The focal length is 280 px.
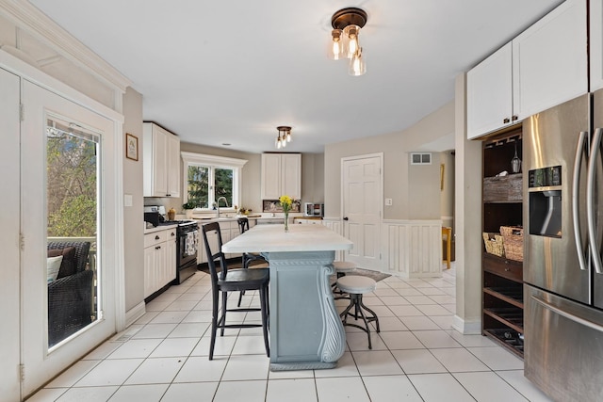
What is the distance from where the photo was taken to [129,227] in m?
2.75

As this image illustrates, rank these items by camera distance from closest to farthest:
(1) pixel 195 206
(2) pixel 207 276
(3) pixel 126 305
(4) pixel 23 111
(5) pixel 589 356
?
(5) pixel 589 356, (4) pixel 23 111, (3) pixel 126 305, (2) pixel 207 276, (1) pixel 195 206

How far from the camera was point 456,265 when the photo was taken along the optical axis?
257 centimetres

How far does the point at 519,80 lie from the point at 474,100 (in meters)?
0.44

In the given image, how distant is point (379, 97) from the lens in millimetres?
3080

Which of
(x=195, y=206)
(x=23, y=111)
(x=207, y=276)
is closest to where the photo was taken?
(x=23, y=111)

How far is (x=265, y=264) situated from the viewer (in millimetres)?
5363

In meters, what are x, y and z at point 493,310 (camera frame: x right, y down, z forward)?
(1.64, 0.93, 2.39)

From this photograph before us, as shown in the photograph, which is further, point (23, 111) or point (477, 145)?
point (477, 145)

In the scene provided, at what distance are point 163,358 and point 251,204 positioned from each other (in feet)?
14.6

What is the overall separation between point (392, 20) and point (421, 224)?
329 cm

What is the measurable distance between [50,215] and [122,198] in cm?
74

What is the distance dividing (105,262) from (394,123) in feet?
12.7

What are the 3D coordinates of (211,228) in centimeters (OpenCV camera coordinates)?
(-72, 22, 225)

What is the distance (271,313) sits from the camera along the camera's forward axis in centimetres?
195

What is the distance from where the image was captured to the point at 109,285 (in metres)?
2.45

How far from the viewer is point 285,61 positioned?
2.28 metres

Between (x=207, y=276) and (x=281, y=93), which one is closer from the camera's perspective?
(x=281, y=93)

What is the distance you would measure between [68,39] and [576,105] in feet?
10.4

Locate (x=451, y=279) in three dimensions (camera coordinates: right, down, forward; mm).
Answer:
(2307, 1200, 4297)

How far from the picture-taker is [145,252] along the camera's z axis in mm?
3129

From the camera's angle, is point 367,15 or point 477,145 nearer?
point 367,15

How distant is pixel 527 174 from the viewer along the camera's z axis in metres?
1.81
